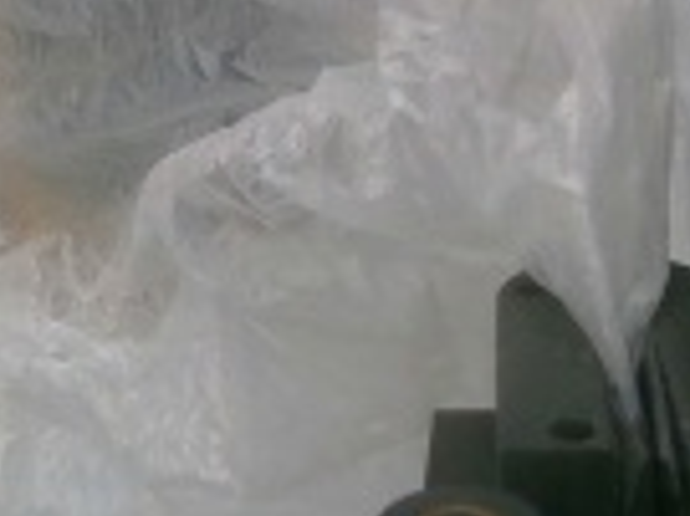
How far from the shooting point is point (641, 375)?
94mm

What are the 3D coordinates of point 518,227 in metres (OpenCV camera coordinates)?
(0.017, -0.003, 0.109)

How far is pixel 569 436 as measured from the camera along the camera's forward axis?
8.2 cm

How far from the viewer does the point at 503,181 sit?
0.364 feet

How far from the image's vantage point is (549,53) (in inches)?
4.34

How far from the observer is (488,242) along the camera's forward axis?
0.115 meters

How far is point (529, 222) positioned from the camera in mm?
108

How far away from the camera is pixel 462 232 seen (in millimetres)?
118

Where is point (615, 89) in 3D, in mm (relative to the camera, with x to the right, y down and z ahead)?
(26, -16, 106)

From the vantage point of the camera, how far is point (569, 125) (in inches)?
4.15

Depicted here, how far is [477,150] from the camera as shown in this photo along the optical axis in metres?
0.114

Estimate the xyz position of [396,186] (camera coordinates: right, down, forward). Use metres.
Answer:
(0.006, -0.008, 0.124)

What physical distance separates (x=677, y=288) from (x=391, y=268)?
0.037m
